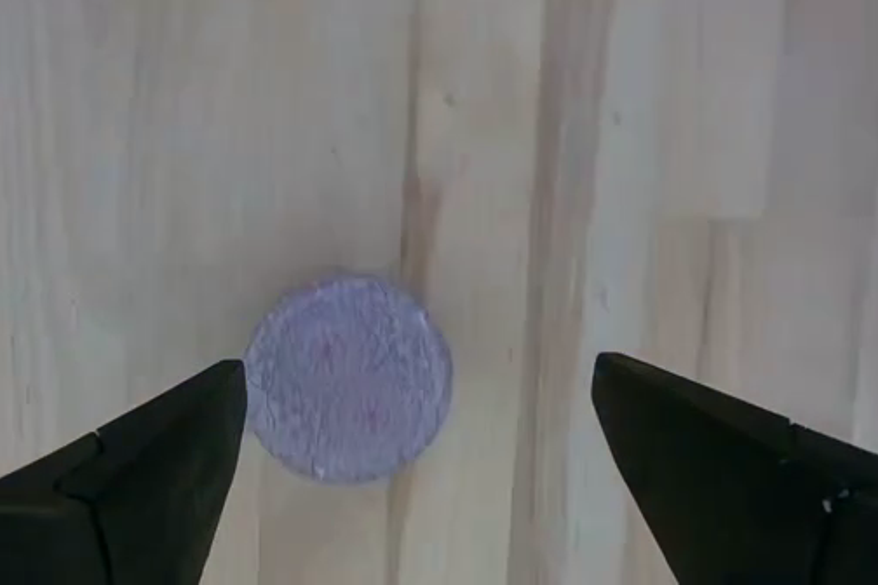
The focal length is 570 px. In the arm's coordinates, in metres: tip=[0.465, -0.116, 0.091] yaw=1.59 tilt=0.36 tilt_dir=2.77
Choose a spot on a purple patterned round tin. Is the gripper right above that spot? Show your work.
Purple patterned round tin: pixel (349, 359)
Spot straight below the gripper: (374, 342)
Gap right in the picture ≈ -0.007 m
Gap up in the picture ≈ -0.005 m
Picture right, in the arm's axes = (cos(yaw), sin(yaw)) = (cos(1.59), sin(1.59)) = (-0.019, 1.000)
Picture up, in the arm's axes = (-sin(yaw), cos(yaw)) = (-1.000, -0.019)
Move = gap right × picture right + gap up × picture up = -0.007 × (-0.019, 1.000) + (-0.005) × (-1.000, -0.019) = (0.005, -0.007) m
Goal = tip + move = (0.465, -0.116) + (0.005, -0.007) = (0.470, -0.123) m
Length of the move = √(0.005² + (-0.007)²) = 0.009 m
Lined up (within 0.02 m)? 0.009 < 0.02, so yes
